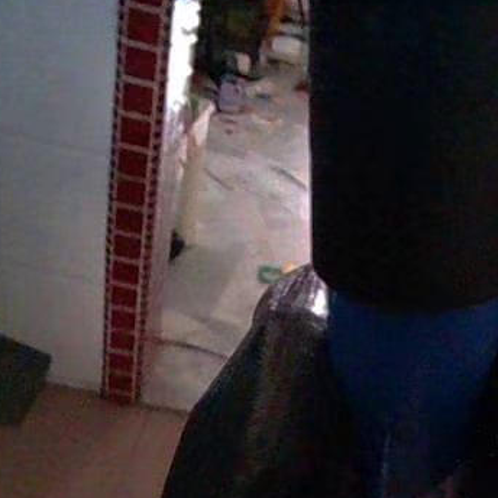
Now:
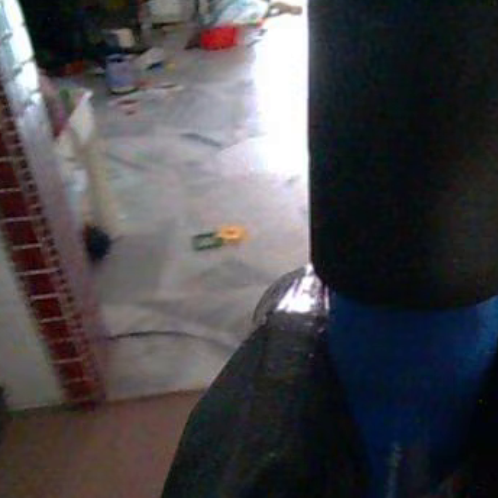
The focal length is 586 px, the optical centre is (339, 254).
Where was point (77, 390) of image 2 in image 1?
[118, 382]
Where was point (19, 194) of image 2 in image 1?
[141, 185]
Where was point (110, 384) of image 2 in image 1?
[148, 386]
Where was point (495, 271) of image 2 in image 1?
on the gripper
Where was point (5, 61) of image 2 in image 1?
[172, 62]
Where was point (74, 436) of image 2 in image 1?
[101, 427]
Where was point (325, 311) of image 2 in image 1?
on the gripper
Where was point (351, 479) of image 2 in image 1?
on the gripper
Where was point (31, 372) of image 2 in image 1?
[81, 351]
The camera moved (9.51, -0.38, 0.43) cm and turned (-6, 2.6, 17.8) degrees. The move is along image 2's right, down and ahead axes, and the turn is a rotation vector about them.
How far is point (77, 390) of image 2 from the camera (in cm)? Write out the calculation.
Match in image 1: (118, 382)
Lens distortion: small
Corrected for the turn = (118, 382) rotated by (6, -2.6, -17.8) degrees = (133, 386)
Shift in x = 133 − 77 = 56 px
Pixels from centre = 133 − 339 = -206 px
Depth = (focal length × move right − pixels from centre × move ahead) ÷ shift = (586 × 9.51 − (-206) × 0.43) ÷ 56 = (5572.86 − (-88.58)) ÷ 56 = 5661.44 ÷ 56 = 101.1 cm
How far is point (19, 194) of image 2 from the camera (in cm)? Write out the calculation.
Match in image 1: (141, 185)
Lens distortion: small
Corrected for the turn = (141, 185) rotated by (6, -2.6, -17.8) degrees = (87, 192)
Shift in x = 87 − 19 = 68 px
Pixels from centre = 87 − 339 = -252 px
Depth = (focal length × move right − pixels from centre × move ahead) ÷ shift = (586 × 9.51 − (-252) × 0.43) ÷ 68 = (5572.86 − (-108.36)) ÷ 68 = 5681.22 ÷ 68 = 83.5 cm
